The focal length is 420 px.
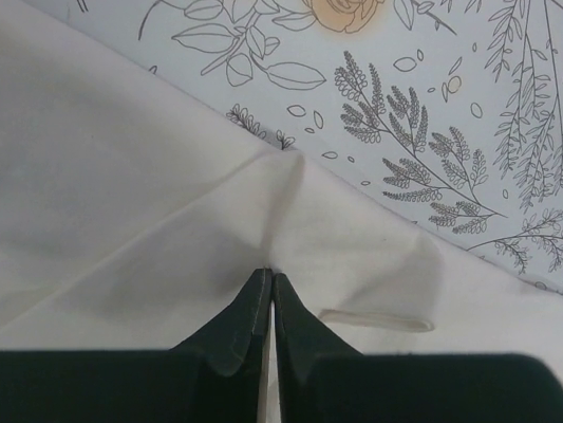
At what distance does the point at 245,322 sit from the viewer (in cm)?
9.3

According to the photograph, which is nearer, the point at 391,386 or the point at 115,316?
the point at 391,386

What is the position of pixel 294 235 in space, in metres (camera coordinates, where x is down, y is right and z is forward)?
(0.009, 0.005, 0.155)

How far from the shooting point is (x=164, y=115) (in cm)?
12.5

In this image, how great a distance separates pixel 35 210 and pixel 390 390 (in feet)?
0.408

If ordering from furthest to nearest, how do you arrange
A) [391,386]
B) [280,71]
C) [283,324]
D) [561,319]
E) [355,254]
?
[561,319] → [355,254] → [280,71] → [283,324] → [391,386]

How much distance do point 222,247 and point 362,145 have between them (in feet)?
0.209

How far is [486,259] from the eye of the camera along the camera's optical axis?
204 mm

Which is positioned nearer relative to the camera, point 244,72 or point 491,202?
point 244,72

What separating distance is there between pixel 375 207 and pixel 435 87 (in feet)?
0.162

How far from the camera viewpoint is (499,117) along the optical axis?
0.169 metres

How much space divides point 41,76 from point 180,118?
38 mm

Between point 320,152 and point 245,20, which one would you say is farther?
point 320,152

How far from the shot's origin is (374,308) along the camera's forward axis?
184 millimetres

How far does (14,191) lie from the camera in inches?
4.68

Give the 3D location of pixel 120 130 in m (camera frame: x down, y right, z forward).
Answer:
(-0.024, -0.048, 0.123)

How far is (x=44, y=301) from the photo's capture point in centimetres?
13.1

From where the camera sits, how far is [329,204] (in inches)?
6.09

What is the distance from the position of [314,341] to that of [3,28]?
108mm

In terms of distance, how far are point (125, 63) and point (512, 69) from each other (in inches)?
5.54

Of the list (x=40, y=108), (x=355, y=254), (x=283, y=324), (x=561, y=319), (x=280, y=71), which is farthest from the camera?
(x=561, y=319)

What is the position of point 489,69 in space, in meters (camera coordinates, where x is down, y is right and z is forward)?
(-0.053, 0.078, 0.158)

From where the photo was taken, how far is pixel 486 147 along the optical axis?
17.4 cm
